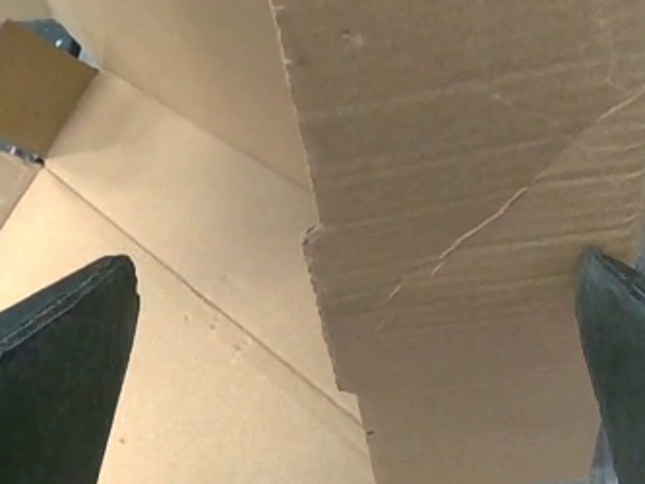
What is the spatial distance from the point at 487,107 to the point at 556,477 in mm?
126

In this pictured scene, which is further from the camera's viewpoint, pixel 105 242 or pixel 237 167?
pixel 105 242

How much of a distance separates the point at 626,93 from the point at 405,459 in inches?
4.53

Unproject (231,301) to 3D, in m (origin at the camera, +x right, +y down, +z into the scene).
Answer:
(-0.037, 0.024, 0.321)

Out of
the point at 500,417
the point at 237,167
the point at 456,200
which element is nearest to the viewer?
the point at 456,200

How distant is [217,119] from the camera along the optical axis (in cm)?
34.3

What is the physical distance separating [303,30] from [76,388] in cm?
6.6

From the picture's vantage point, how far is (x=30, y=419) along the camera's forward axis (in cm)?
10.8

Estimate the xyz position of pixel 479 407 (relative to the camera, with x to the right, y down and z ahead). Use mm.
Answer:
(37, 38, 180)

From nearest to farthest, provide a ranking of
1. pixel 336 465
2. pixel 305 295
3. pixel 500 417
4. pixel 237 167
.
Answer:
pixel 500 417, pixel 336 465, pixel 305 295, pixel 237 167

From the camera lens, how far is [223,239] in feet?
1.10

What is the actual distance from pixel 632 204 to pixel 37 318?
3.92 inches

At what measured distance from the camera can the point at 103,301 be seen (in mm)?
136

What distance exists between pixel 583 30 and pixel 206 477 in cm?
23.9

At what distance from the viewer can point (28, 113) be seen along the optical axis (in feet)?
1.31

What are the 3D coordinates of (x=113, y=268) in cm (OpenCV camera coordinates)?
(-3.8, 0.5, 14.1)

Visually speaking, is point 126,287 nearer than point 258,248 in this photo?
Yes

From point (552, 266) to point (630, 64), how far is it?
1.81 inches

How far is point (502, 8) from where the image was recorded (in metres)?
0.10

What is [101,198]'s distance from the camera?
0.39 m

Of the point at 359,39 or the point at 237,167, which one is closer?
the point at 359,39

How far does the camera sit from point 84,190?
39.6cm

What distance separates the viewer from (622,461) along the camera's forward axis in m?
0.13
